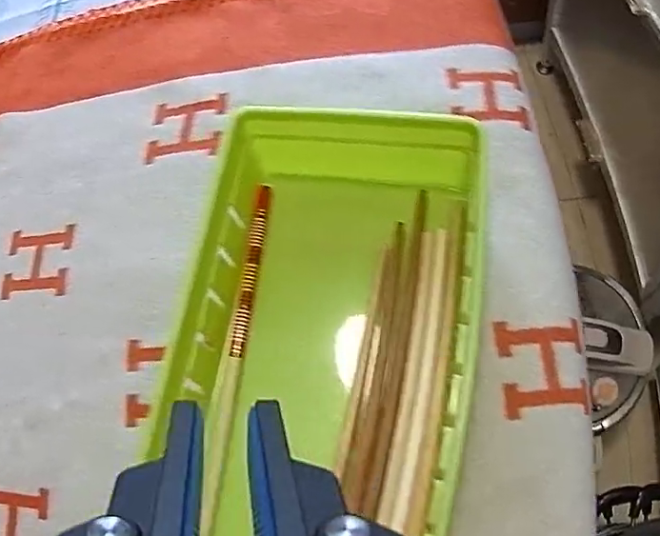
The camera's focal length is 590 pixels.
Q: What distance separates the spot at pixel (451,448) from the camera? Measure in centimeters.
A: 20
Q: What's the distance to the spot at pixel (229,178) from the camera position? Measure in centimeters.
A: 26
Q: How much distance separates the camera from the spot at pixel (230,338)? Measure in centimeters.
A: 26
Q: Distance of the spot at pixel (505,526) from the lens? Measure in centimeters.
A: 22
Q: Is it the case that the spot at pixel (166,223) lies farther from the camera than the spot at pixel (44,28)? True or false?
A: False
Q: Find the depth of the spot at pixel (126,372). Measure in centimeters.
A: 27
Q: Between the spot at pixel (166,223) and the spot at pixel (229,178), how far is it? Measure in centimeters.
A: 6
